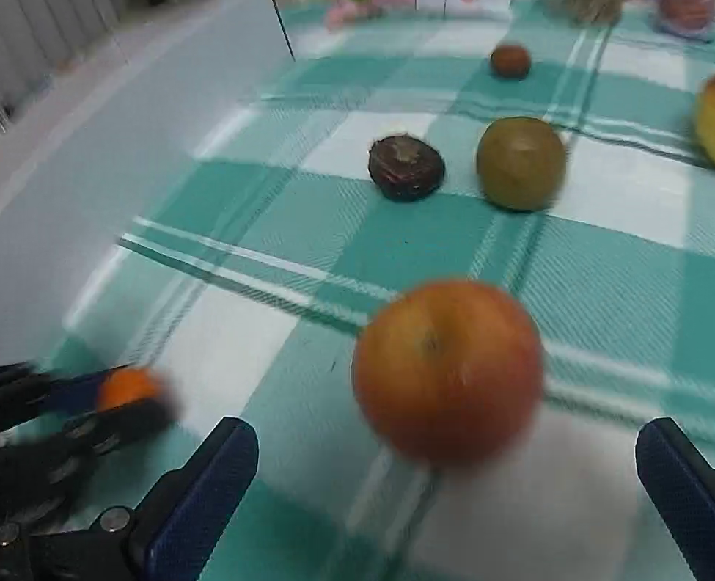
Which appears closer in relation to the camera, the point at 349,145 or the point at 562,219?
the point at 562,219

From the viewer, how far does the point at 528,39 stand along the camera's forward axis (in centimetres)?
34.7

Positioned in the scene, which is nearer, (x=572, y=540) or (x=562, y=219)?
(x=572, y=540)

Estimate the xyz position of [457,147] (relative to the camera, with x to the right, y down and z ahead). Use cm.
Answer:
(6.2, -9.1, 27.2)

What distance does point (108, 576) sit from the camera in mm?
55

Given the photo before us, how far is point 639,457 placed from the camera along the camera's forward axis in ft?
0.30

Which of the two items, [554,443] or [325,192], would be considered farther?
[325,192]

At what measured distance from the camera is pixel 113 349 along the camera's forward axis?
259 mm

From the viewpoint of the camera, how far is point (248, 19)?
0.37 metres

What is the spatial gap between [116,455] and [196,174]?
229mm

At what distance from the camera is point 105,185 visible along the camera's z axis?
305 millimetres

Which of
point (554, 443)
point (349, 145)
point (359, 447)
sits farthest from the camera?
point (349, 145)

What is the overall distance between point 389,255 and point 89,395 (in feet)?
0.58

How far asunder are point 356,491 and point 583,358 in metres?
0.11

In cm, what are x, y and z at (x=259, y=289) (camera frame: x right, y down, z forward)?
(-5.5, -0.1, 24.8)

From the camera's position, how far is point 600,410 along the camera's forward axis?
153 mm

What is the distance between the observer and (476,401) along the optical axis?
125mm

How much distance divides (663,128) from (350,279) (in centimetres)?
22.6

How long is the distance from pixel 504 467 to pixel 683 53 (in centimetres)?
38.6

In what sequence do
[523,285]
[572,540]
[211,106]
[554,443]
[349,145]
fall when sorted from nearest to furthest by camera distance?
[572,540], [554,443], [523,285], [349,145], [211,106]

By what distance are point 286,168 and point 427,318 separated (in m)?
0.21

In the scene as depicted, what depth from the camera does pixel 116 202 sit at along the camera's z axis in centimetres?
31.8

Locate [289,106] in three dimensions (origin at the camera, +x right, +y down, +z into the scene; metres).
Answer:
(-0.065, -0.160, 0.374)
